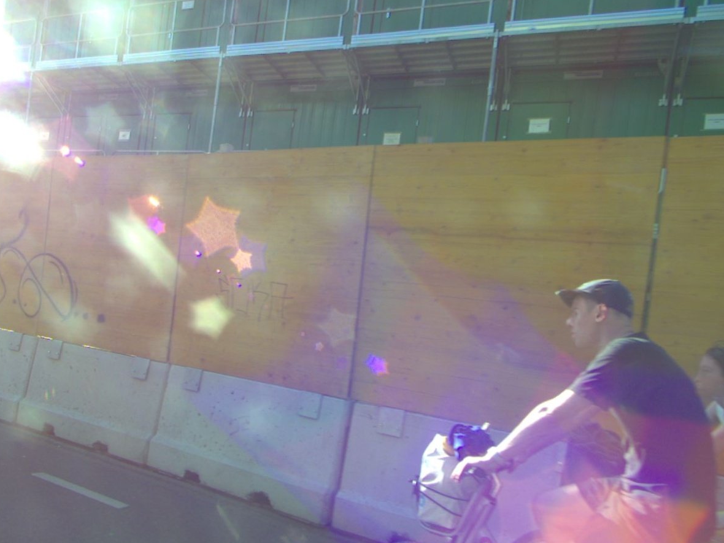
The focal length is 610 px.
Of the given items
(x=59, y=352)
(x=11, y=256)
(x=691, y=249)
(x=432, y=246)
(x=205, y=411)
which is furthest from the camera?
(x=11, y=256)

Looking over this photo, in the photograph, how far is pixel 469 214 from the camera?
4.73m

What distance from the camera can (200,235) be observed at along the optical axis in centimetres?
573

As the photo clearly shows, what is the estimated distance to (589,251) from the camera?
4.41 metres

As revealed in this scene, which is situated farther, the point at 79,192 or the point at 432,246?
the point at 79,192

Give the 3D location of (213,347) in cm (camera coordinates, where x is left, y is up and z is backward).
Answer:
(141, -69, -556)

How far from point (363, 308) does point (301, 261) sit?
70 cm

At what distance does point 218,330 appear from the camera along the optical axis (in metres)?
5.56

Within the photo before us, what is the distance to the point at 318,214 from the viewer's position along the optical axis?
17.1 ft

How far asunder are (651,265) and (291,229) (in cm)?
274

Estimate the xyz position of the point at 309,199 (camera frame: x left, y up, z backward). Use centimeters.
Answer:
(46, 59, -524)

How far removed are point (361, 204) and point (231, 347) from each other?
1.75 m

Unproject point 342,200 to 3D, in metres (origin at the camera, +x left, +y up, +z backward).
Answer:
(0.17, 0.57, -5.12)

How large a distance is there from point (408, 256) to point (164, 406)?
2776 millimetres

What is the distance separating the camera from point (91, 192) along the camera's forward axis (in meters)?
6.37

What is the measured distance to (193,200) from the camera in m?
5.82

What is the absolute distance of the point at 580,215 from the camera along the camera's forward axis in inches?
175

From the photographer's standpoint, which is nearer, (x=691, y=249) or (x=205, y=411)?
(x=691, y=249)

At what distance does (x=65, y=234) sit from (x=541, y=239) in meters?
4.98

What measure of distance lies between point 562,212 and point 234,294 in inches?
110

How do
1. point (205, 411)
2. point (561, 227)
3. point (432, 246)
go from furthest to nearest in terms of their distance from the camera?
1. point (205, 411)
2. point (432, 246)
3. point (561, 227)

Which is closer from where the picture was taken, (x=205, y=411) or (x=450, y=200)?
(x=450, y=200)

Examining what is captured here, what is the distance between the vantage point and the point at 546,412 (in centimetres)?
442
